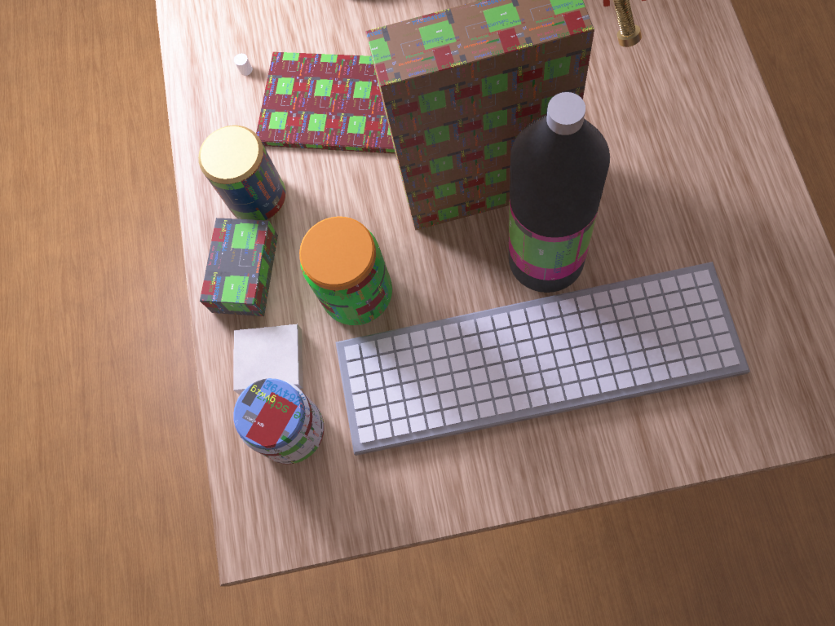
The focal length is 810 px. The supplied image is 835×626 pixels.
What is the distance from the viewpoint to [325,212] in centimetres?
99.2

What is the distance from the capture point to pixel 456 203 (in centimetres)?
93.1

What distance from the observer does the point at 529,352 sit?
89.3 cm

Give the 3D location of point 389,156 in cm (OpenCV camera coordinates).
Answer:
(-3.5, -19.4, 100.8)

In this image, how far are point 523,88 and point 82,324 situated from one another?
135.4 centimetres

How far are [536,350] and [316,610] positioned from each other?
0.900 m

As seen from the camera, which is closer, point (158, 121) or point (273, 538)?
point (273, 538)

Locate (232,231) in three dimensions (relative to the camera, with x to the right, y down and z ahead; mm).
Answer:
(-215, -95, 947)

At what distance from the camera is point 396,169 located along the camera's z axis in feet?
3.285

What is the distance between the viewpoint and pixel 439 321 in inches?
36.14

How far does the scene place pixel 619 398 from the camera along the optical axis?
873 mm

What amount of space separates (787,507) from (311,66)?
117.7cm

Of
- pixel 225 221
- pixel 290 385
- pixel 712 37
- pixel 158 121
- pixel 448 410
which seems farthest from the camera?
pixel 158 121

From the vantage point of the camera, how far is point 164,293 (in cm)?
179.3

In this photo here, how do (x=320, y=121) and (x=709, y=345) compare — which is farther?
(x=320, y=121)

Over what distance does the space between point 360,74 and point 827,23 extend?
1.338 m

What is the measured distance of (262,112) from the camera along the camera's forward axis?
1.033 meters

